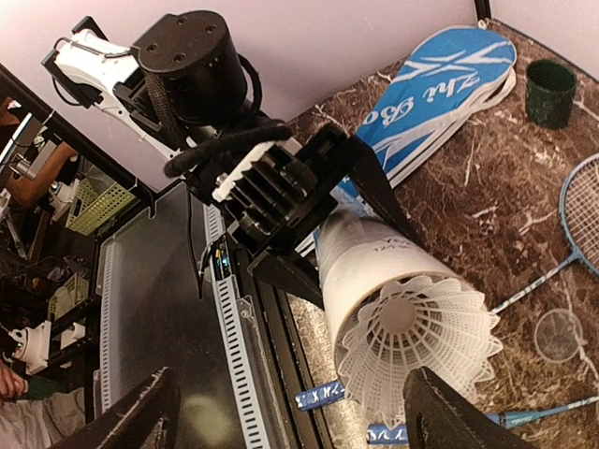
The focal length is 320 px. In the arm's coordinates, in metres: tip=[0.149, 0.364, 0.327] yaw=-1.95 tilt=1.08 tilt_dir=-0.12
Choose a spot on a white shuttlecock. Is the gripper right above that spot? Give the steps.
White shuttlecock: at (421, 322)
Going straight down, the gripper lands at: (407, 396)
Offset right in the picture ≈ 0.040 m
Offset up in the picture ≈ 0.026 m
Picture right, in the arm's axes = (cos(yaw), sin(yaw)) = (cos(-1.95), sin(-1.95)) = (-0.370, -0.929)
Picture up, in the arm's axes = (-sin(yaw), cos(yaw)) = (0.929, -0.370)
Move = offset right × picture right + offset up × picture up = 0.040 × (-0.370, -0.929) + 0.026 × (0.929, -0.370) = (0.009, -0.047) m
Goal = tip + move = (0.149, 0.364) + (0.009, -0.047) = (0.158, 0.317) m
Length of the move = √(0.009² + (-0.047)²) = 0.048 m
Lined up (within 0.02 m)? 0.048 ≥ 0.02, so no
